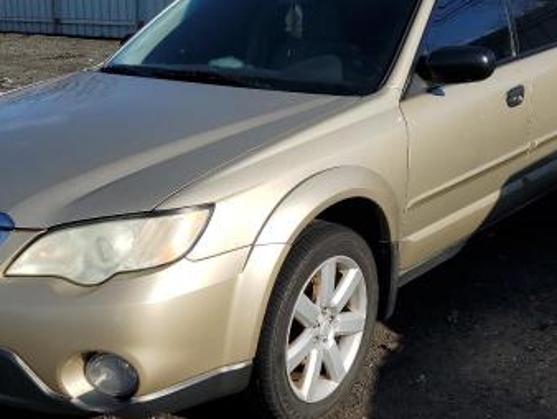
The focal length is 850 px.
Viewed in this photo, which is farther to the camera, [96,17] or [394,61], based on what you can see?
[96,17]

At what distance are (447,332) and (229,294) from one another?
5.68ft

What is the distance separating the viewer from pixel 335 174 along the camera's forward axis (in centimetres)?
308

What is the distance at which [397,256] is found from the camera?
353 cm

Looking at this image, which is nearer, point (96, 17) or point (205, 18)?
point (205, 18)

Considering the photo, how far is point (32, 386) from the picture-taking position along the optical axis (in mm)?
2579

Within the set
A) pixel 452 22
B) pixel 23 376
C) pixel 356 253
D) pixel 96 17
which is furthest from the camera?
pixel 96 17

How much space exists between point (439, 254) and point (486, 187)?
46cm

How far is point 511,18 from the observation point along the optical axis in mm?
4441

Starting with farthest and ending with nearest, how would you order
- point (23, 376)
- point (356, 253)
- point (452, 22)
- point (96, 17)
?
point (96, 17), point (452, 22), point (356, 253), point (23, 376)

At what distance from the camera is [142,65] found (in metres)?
4.12

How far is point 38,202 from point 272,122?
0.94 m

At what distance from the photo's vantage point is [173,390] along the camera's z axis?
104 inches

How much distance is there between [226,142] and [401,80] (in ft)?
3.10

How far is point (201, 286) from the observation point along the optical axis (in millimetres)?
2597

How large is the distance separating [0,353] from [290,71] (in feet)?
5.93

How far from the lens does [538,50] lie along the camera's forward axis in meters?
4.58

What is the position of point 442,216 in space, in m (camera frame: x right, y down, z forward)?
(0.72, 0.03, 3.82)

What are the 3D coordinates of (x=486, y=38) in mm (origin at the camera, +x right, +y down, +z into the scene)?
(1001, -824, 4195)

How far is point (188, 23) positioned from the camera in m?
4.30

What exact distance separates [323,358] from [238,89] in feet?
3.89

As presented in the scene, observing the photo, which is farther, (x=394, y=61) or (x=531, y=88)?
(x=531, y=88)

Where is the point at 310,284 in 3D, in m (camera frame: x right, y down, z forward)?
(0.11, 0.27, 3.10)
